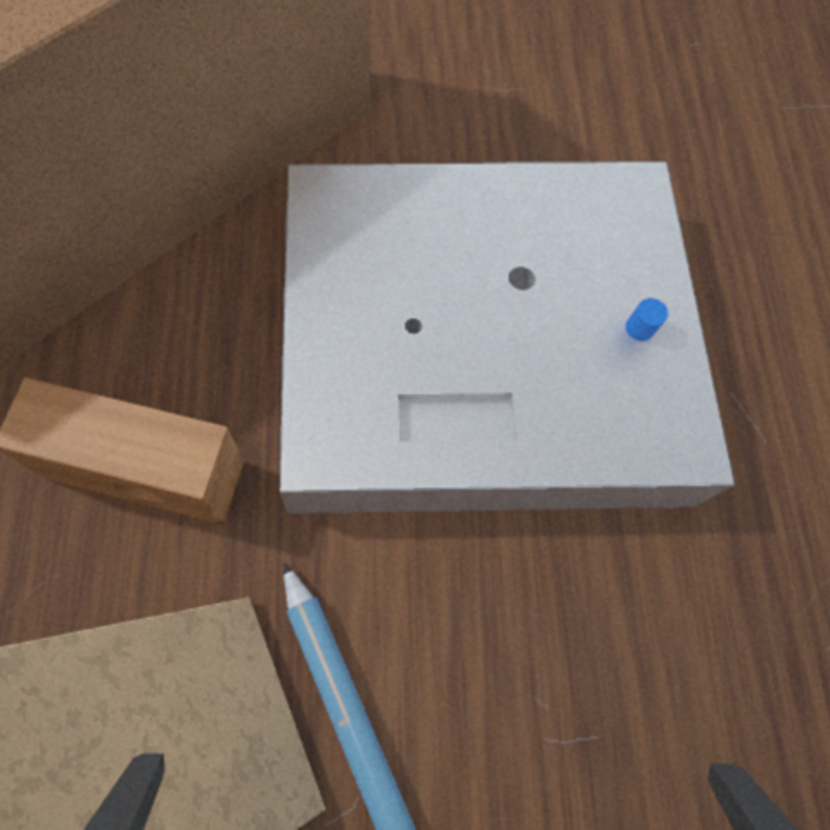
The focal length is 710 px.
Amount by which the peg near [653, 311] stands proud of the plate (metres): 0.01
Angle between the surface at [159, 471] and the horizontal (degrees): 0
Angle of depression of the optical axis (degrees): 68
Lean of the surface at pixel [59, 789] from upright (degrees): 35
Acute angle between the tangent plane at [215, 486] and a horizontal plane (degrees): 89
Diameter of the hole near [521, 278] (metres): 0.01
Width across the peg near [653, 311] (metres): 0.01
